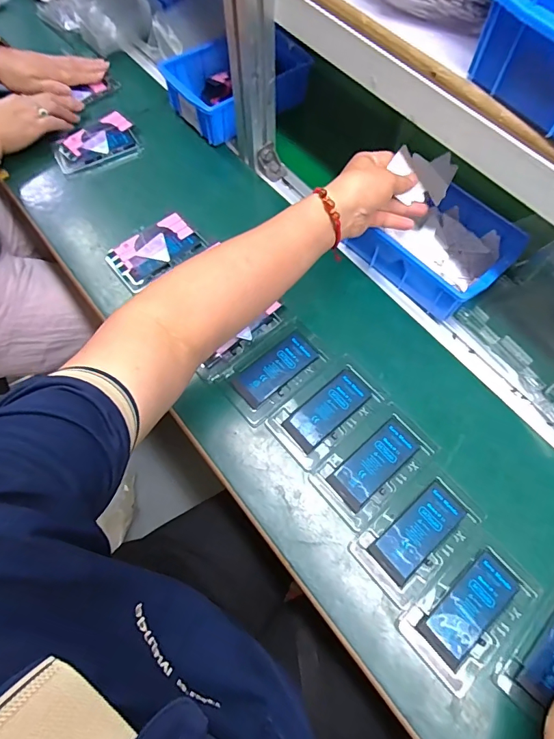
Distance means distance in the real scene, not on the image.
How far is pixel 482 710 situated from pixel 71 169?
81.0cm

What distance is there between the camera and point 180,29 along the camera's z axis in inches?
26.12

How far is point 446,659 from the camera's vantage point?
1.223 feet

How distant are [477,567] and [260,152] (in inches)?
22.79

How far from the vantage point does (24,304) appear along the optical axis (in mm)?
698

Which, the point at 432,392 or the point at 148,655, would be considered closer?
the point at 148,655

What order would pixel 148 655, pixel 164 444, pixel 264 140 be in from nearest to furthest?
pixel 148 655
pixel 264 140
pixel 164 444

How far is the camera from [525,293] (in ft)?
1.659

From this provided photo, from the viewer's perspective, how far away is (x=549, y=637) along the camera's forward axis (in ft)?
1.244

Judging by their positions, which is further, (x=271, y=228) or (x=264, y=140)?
(x=264, y=140)

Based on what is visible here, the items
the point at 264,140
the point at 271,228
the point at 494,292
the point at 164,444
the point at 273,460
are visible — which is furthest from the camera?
the point at 164,444

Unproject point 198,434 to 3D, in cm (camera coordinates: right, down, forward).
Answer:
(-8.6, 7.2, 45.8)

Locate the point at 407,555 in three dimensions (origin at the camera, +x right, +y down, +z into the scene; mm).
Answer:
(127, 182, 406)

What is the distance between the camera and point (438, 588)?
15.63 inches

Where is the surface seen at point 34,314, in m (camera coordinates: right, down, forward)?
(-0.415, -0.094, 0.711)

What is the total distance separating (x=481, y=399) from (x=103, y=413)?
15.95 inches

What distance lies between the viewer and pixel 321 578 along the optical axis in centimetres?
40.5

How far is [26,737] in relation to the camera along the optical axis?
0.144 m

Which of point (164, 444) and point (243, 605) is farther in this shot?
point (164, 444)

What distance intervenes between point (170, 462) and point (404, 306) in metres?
0.802

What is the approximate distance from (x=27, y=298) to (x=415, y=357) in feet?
2.066

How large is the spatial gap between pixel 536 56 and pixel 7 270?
0.768 meters

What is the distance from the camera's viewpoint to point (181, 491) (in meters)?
1.115
